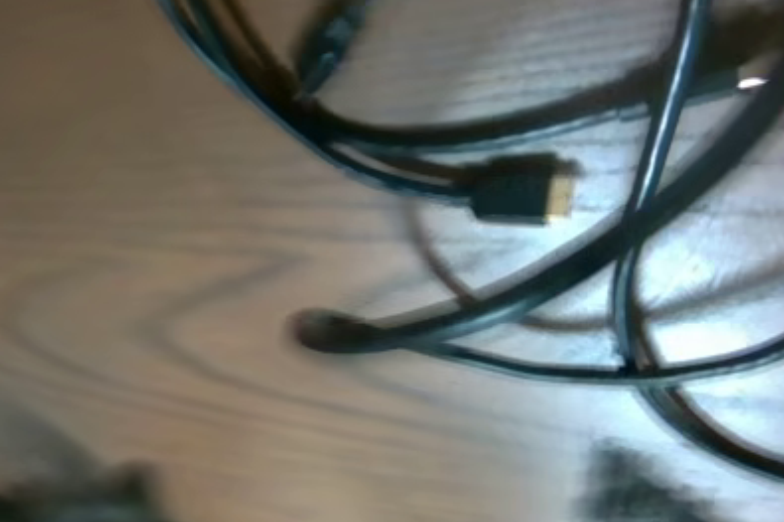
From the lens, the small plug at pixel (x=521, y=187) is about 18.7 centimeters away.
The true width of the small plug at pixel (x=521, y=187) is 2.0 centimeters.
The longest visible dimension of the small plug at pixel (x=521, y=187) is 3.0 centimeters.
